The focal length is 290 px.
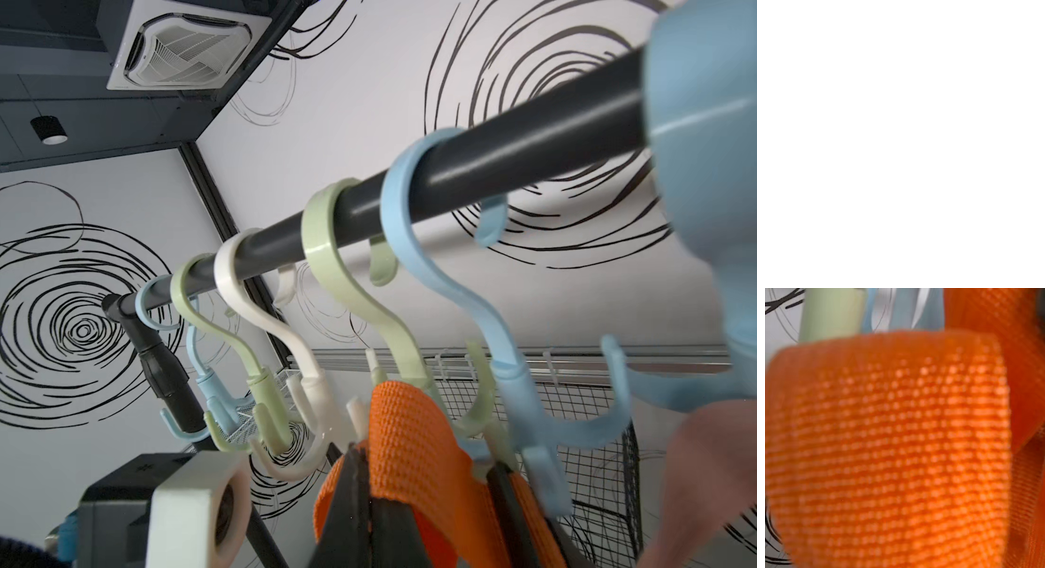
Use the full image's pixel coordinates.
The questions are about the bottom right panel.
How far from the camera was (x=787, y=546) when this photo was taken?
58mm

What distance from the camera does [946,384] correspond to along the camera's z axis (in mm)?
46

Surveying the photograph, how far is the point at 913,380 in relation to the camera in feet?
0.152

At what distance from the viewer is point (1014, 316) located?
5.6 cm

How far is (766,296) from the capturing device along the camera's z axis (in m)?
0.361

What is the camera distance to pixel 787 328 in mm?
392

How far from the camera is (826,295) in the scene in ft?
0.230
